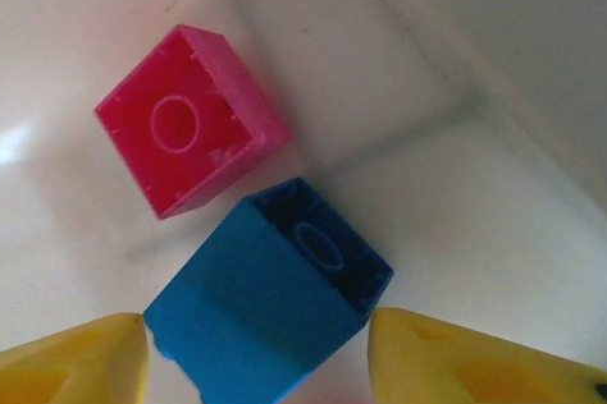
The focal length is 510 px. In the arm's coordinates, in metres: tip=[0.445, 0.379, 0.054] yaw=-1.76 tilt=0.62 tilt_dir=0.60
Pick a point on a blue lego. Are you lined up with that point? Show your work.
Blue lego: pixel (284, 281)
Going straight down, the gripper lands at: (258, 336)
Gap right in the picture ≈ 0.004 m
Gap up in the picture ≈ 0.011 m
Picture right, in the arm's axes = (cos(yaw), sin(yaw)) = (cos(-1.76), sin(-1.76)) = (-0.188, -0.982)
Picture up, in the arm's axes = (-sin(yaw), cos(yaw)) = (0.982, -0.188)
Move = gap right × picture right + gap up × picture up = 0.004 × (-0.188, -0.982) + 0.011 × (0.982, -0.188) = (0.010, -0.006) m
New position = tip + move = (0.445, 0.379) + (0.010, -0.006) = (0.455, 0.373) m
Distance to move = √(0.010² + (-0.006)²) = 0.012 m
Lined up (within 0.02 m)? 0.012 < 0.02, so yes
